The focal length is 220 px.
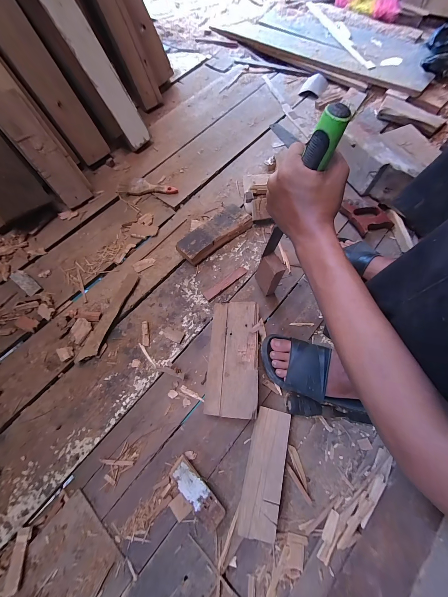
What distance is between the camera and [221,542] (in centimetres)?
39.1

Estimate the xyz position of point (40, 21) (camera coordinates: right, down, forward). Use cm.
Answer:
(-46.7, -70.6, 56.1)

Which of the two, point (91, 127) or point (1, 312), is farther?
point (91, 127)

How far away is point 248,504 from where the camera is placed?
39.2 centimetres

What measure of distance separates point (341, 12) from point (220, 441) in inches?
65.63

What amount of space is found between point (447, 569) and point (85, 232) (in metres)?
0.99

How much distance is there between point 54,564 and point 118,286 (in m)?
0.54

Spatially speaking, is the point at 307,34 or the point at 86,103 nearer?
the point at 86,103

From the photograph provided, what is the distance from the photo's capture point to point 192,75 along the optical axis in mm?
968

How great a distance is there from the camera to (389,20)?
883 mm

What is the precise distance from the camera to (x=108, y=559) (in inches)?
15.18

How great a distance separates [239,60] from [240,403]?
54.31 inches

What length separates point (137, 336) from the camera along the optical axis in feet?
1.78

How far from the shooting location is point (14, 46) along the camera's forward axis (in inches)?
22.23

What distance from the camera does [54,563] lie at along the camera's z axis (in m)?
0.39

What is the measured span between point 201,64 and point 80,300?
1164mm

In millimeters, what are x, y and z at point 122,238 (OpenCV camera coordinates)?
(-304, -180, 661)

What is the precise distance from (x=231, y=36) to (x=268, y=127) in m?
0.60

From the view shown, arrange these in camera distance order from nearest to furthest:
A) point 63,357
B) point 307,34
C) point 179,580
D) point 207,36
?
1. point 179,580
2. point 63,357
3. point 307,34
4. point 207,36

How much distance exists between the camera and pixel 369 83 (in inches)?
32.07

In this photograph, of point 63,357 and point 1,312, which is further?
point 1,312

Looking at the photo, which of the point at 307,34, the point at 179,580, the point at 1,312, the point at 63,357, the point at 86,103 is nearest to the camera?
the point at 179,580

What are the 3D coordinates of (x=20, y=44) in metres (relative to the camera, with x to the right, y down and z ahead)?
(-0.523, -0.654, 0.566)
